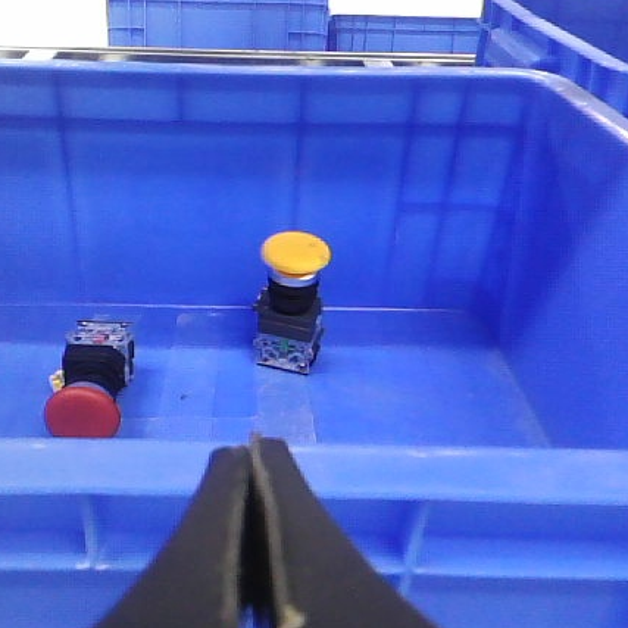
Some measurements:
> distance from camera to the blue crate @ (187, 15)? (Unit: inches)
Approx. 44 in.
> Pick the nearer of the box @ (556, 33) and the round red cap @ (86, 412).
The round red cap.
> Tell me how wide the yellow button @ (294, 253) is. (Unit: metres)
Approx. 0.04 m.
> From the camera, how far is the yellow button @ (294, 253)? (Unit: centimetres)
Approx. 38 cm.
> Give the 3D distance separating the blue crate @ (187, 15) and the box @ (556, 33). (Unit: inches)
Approx. 29 in.
